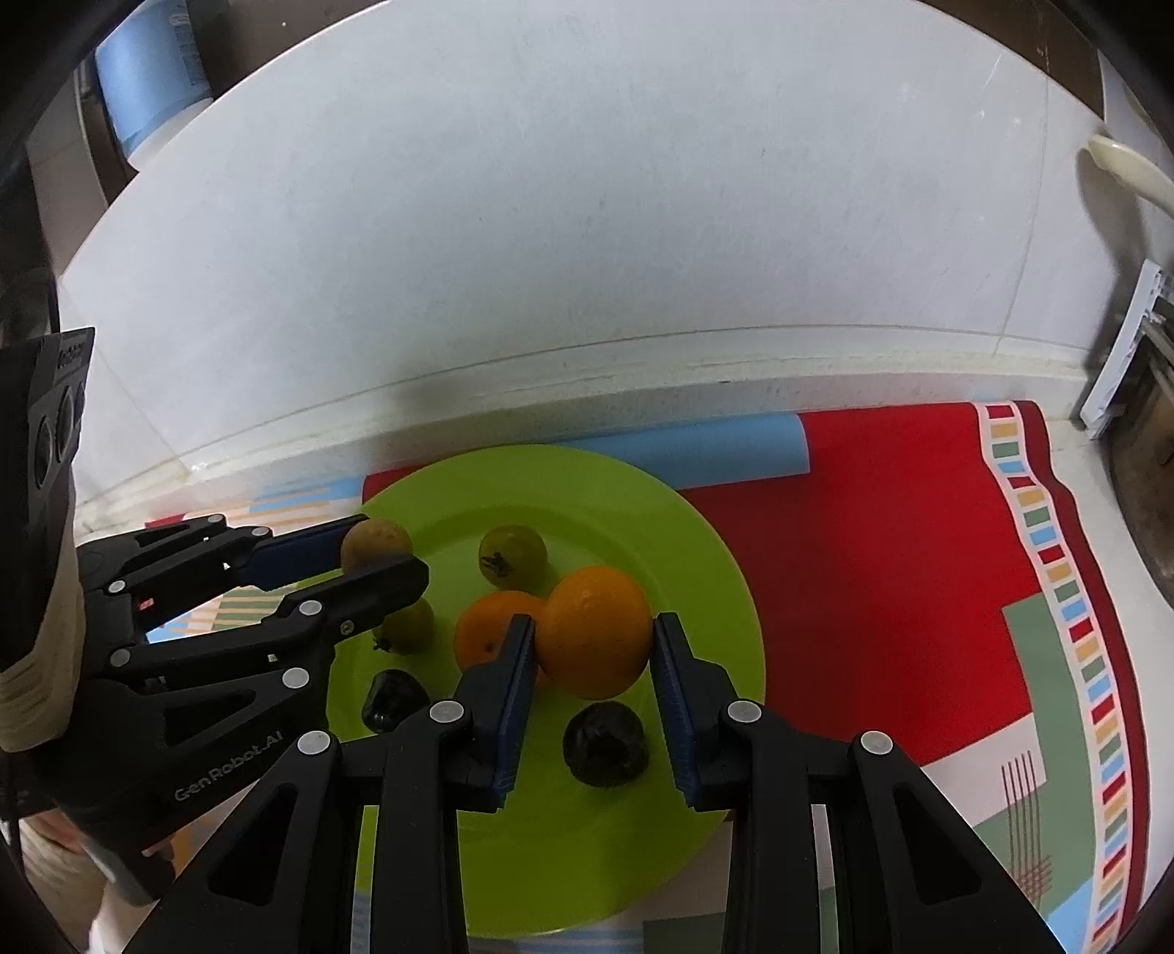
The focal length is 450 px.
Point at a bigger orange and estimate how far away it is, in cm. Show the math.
Pixel: (593, 641)
Edge pixels: (536, 632), (651, 632)
Apparent span = 651 - 536 = 115 px
True span ≈ 2.9 cm
Depth = focal length · true span / apparent span = 450 · 2.9 / 115 = 11.3 cm
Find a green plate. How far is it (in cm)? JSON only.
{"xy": [569, 853], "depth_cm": 12.1}
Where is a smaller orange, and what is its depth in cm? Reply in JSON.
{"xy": [478, 634], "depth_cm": 15.0}
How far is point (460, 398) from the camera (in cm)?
22.0
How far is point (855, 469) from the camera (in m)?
0.201
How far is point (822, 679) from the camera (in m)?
0.154
